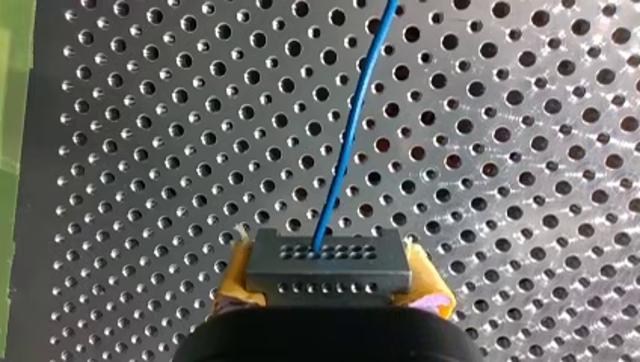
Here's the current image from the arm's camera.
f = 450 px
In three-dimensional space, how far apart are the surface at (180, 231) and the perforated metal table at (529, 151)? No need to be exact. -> approx 0.21 meters
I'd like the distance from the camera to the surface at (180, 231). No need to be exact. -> 0.29 meters, roughly.
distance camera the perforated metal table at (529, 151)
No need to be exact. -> Maybe 0.25 meters.
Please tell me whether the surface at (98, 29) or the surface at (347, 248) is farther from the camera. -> The surface at (98, 29), I'd say.
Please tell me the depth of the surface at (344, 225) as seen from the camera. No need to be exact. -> It's roughly 0.28 meters from the lens.
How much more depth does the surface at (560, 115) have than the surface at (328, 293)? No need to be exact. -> About 0.13 meters further away.
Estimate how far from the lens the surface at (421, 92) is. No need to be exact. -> Looks like 0.25 meters.
